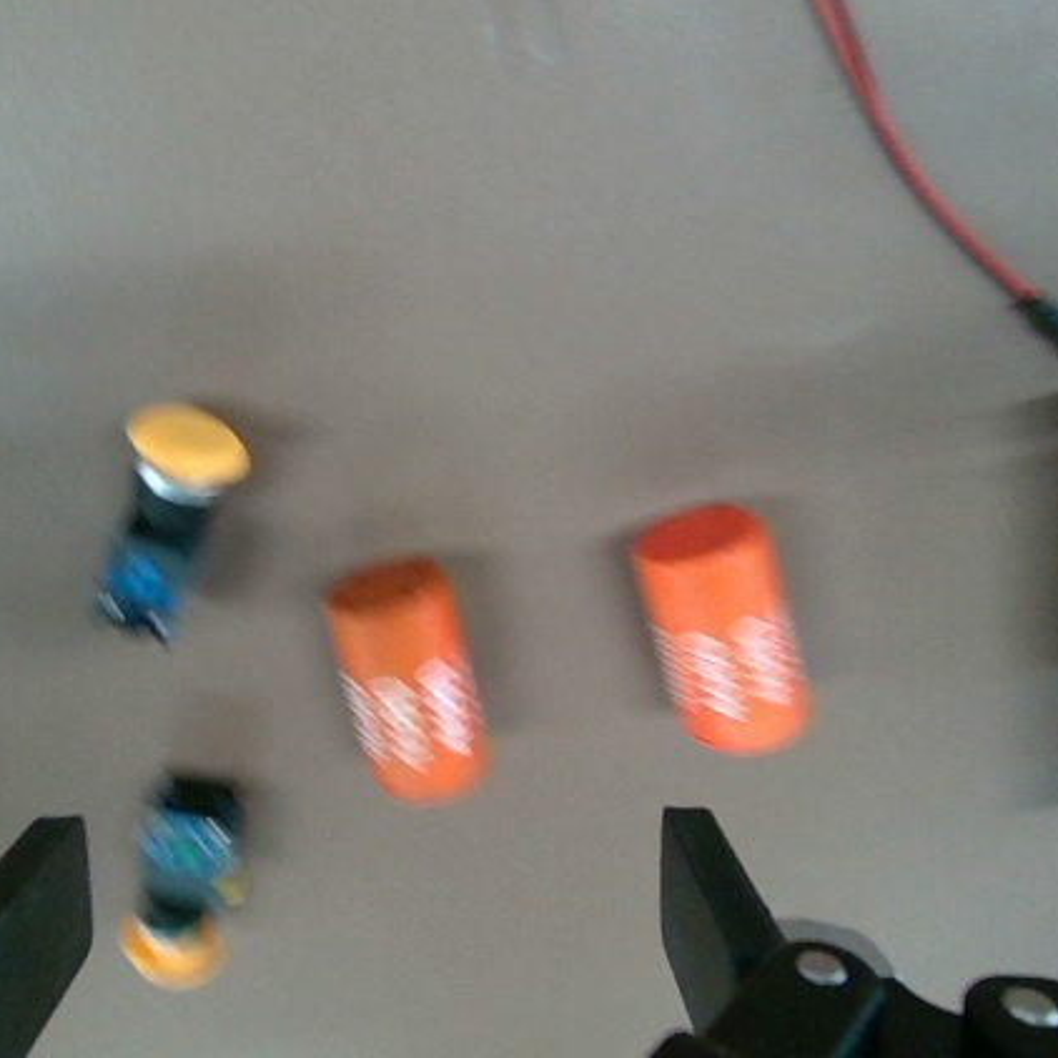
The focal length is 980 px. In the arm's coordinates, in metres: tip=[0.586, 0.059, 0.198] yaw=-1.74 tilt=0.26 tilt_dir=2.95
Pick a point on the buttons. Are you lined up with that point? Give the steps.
Buttons: at (161, 512)
Going straight down, the gripper lands at: (415, 441)
Gap right in the picture ≈ -0.086 m
Gap up in the picture ≈ -0.013 m
Picture right, in the arm's axes = (cos(yaw), sin(yaw)) = (cos(-1.74), sin(-1.74)) = (-0.168, -0.986)
Picture up, in the arm's axes = (-sin(yaw), cos(yaw)) = (0.986, -0.168)
Move = gap right * picture right + gap up * picture up = -0.086 * (-0.168, -0.986) + (-0.013) * (0.986, -0.168) = (0.002, 0.087) m
Goal = tip + move = (0.586, 0.059) + (0.002, 0.087) = (0.588, 0.146) m
Length of the move = sqrt(0.002^2 + 0.087^2) = 0.087 m
Lined up (within 0.02 m)? 0.087 >= 0.02, so no
